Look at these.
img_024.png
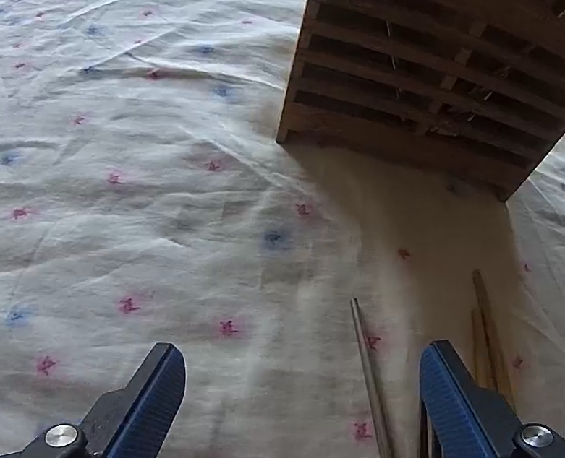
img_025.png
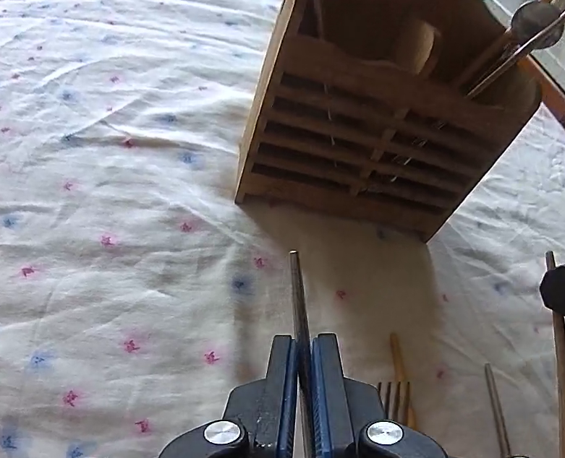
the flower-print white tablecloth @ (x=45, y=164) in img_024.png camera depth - 189 millimetres
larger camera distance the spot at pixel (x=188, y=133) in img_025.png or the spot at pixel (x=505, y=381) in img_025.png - the spot at pixel (x=188, y=133) in img_025.png
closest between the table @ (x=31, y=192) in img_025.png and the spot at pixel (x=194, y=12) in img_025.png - the table @ (x=31, y=192) in img_025.png
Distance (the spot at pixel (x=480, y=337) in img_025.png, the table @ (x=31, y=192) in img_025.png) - 293 millimetres
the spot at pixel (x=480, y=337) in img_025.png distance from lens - 266 millimetres
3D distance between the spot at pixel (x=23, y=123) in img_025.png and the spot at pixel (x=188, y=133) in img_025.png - 118 millimetres
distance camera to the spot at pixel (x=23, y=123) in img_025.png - 263 millimetres
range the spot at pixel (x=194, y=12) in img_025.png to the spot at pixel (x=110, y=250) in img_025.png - 301 millimetres
